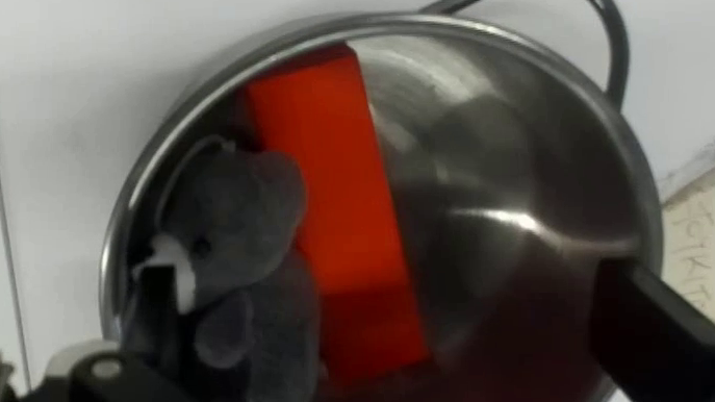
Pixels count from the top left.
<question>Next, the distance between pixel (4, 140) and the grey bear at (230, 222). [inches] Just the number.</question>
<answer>2.9</answer>
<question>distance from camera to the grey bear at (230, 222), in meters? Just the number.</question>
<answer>0.165</answer>
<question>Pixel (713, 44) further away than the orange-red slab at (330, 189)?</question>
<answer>yep</answer>
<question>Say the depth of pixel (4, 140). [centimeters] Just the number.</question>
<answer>19.3</answer>
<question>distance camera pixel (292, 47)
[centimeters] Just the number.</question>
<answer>15.0</answer>
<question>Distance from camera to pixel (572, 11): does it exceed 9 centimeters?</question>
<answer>yep</answer>
